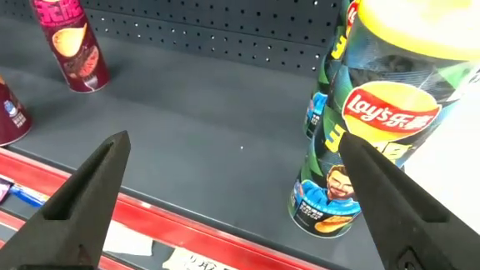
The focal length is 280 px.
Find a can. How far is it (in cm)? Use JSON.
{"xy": [60, 15], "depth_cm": 33.2}
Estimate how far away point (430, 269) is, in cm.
7.1
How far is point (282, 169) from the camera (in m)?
0.321
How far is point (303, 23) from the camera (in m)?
0.396
